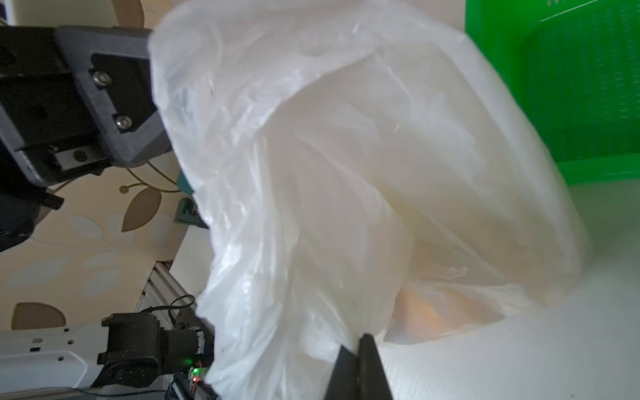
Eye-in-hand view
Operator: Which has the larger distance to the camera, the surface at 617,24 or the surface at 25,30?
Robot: the surface at 617,24
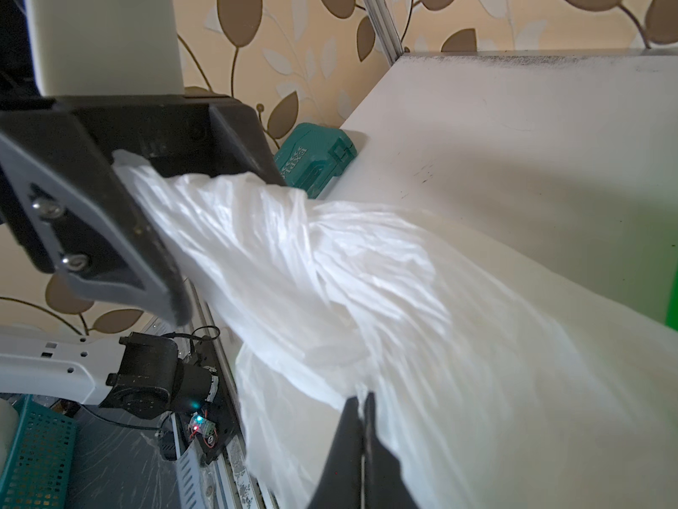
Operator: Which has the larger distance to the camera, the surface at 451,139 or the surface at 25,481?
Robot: the surface at 25,481
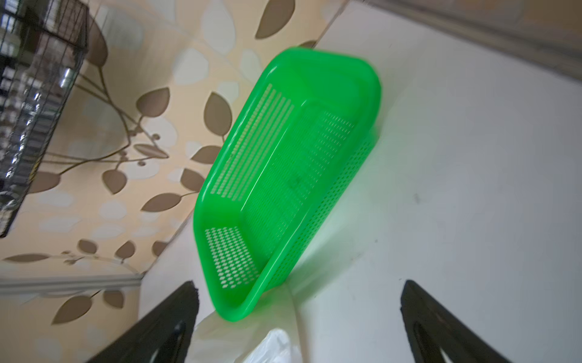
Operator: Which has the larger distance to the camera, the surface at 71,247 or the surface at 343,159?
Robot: the surface at 71,247
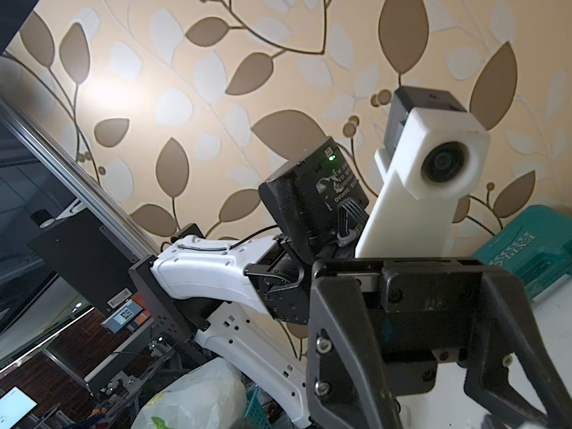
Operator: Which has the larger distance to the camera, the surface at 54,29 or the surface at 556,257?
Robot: the surface at 54,29
